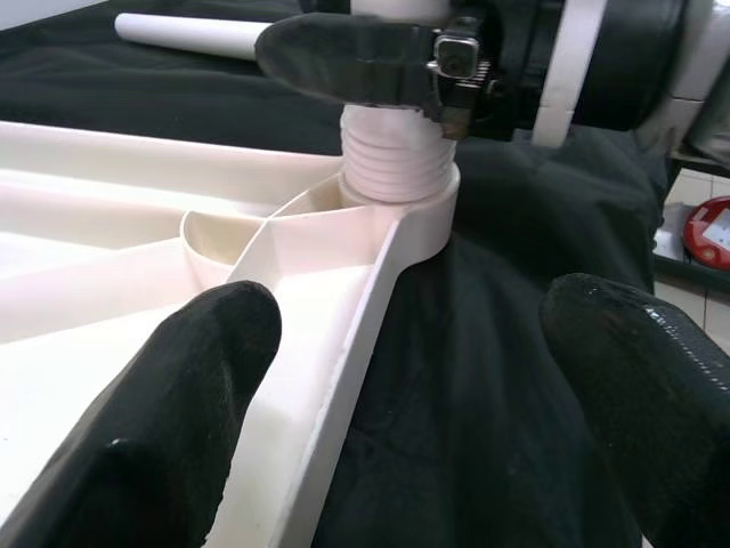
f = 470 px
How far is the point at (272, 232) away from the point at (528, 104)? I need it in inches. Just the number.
4.0
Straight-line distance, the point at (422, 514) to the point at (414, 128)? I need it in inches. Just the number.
4.8
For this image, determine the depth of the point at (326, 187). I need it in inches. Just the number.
7.9
